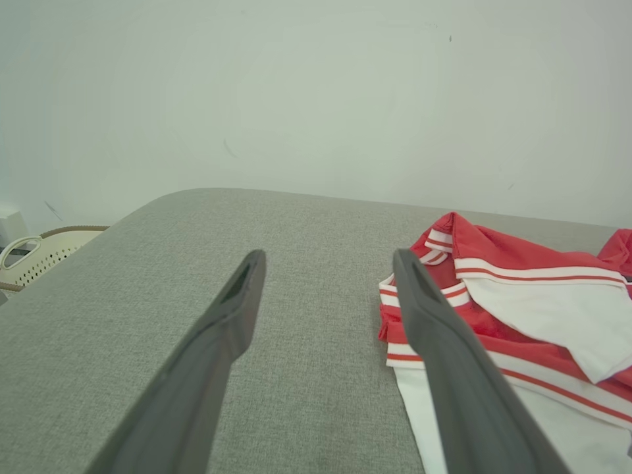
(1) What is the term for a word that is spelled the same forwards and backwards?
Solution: Such a word is called a palindrome.
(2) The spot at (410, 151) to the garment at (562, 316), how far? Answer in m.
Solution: 0.425 m.
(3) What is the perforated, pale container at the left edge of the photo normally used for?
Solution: It is normally used for holding or carrying items such as laundry.
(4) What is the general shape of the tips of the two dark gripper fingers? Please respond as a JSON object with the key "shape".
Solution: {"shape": "rounded"}
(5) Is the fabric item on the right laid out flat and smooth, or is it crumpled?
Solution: Crumpled and partly folded over
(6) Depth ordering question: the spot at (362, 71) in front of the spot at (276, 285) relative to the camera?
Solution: No.
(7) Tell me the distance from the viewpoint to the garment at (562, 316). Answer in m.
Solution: 0.227 m.
